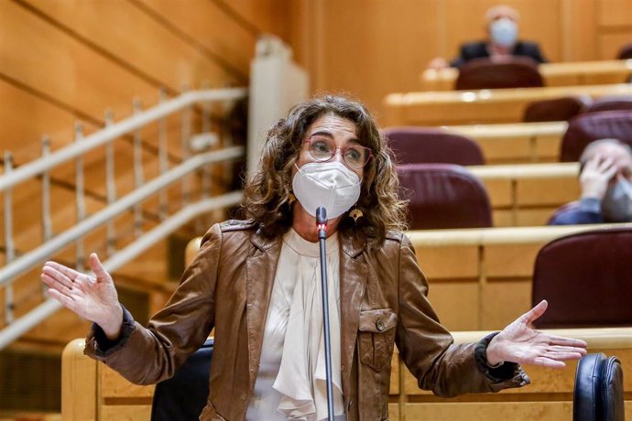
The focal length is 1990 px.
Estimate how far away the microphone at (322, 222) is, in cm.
248.5
